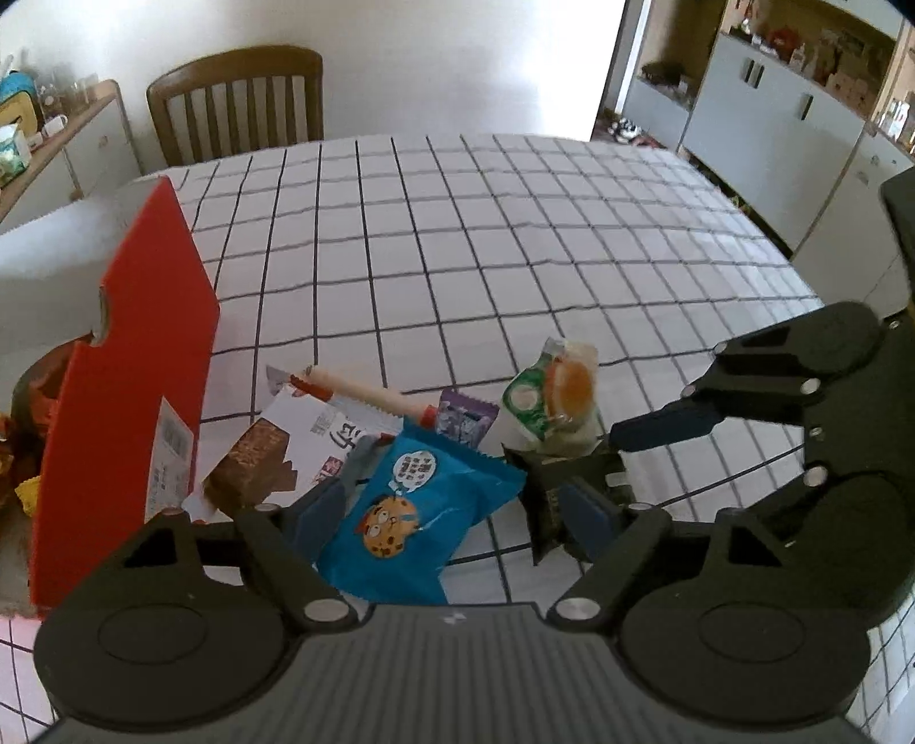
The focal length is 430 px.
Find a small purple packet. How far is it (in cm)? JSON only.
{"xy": [463, 417], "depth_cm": 20.4}
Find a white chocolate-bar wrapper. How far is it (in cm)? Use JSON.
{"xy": [298, 447], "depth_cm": 17.7}
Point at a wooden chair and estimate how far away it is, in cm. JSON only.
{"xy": [234, 97], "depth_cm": 72.9}
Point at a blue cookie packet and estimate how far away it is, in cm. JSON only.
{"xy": [412, 515], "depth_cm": 15.6}
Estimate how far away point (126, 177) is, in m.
0.704
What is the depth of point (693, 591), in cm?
5.6
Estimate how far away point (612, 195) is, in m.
0.375
